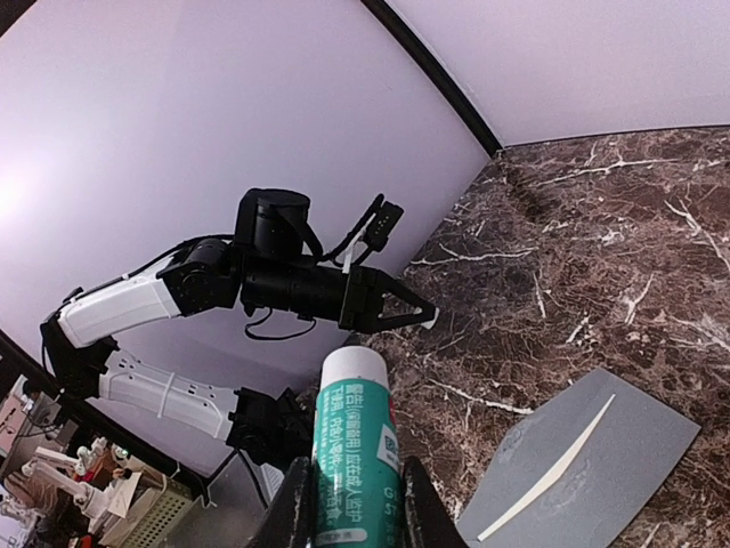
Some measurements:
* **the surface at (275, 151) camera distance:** 695 millimeters
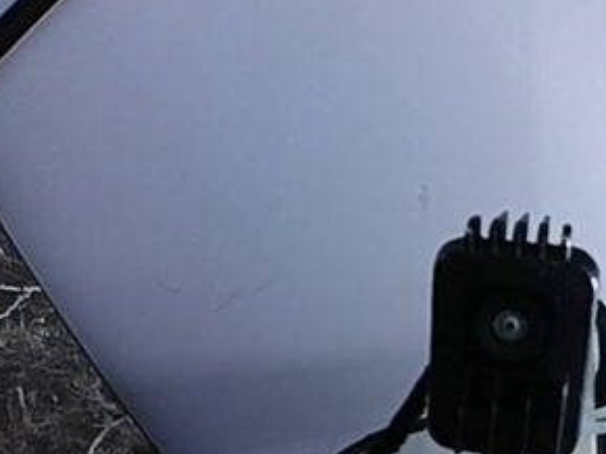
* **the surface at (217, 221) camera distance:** 811 millimeters
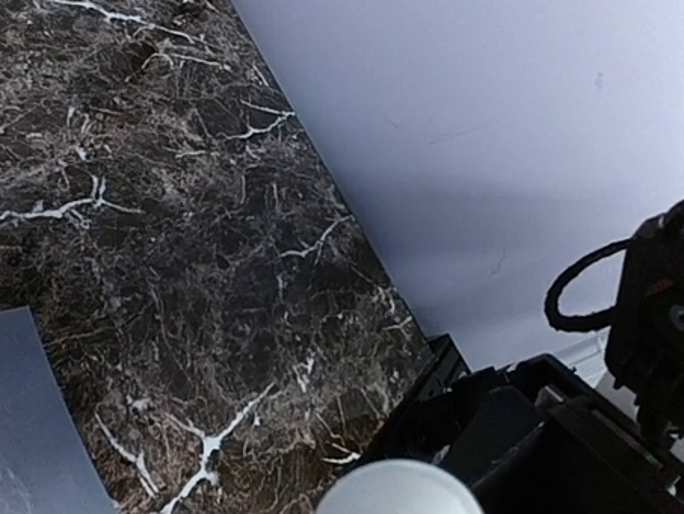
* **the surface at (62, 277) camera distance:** 348 millimeters
